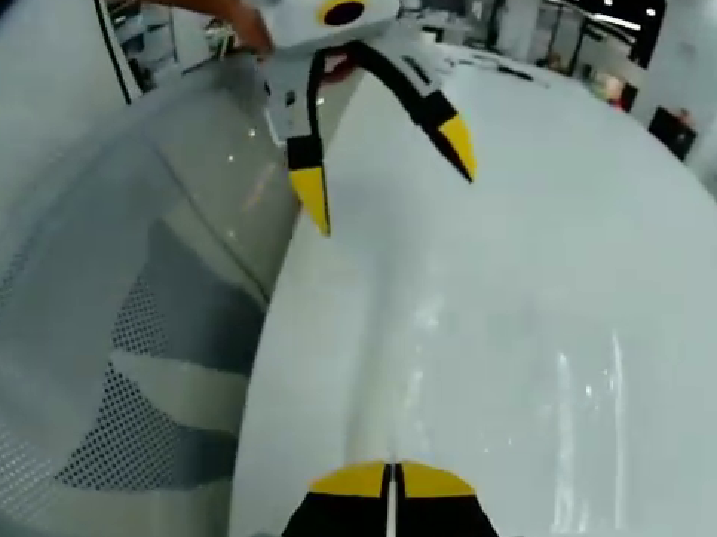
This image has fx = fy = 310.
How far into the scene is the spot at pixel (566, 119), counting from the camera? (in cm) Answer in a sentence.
The spot at pixel (566, 119) sits about 58.5 cm away.
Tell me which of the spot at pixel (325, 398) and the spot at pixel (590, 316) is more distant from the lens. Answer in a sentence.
My answer is the spot at pixel (590, 316).
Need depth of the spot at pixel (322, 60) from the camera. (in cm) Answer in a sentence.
It's 17.9 cm away.
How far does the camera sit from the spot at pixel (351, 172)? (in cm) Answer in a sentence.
Its depth is about 33.8 cm.
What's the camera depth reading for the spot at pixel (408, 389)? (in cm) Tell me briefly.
Maybe 18.2 cm.
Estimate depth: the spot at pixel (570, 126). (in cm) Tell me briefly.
Depth: 54.8 cm.
